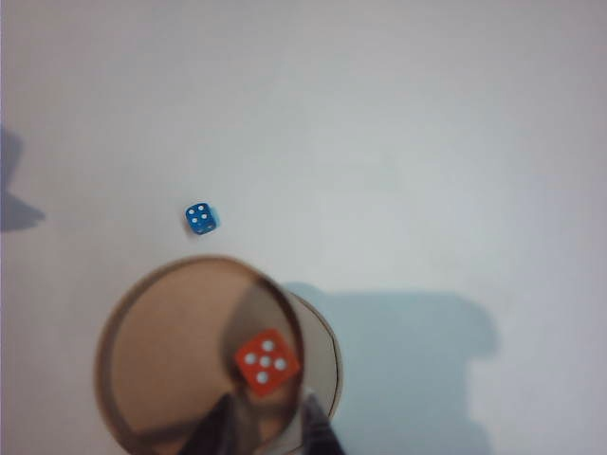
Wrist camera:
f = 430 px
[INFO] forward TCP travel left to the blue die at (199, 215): 117 millimeters
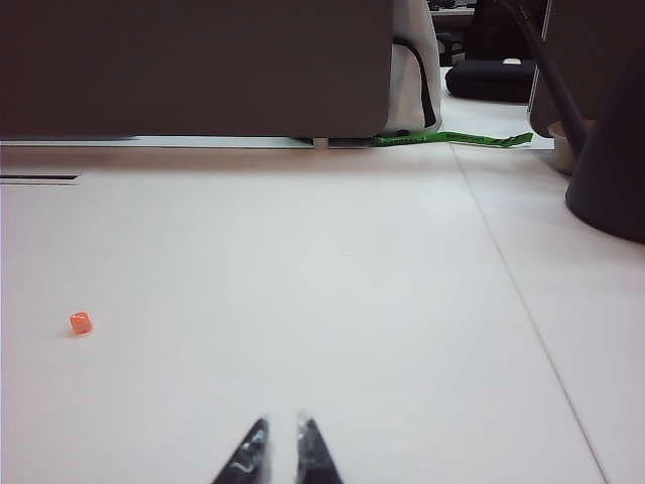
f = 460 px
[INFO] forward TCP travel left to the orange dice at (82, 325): 194 millimeters
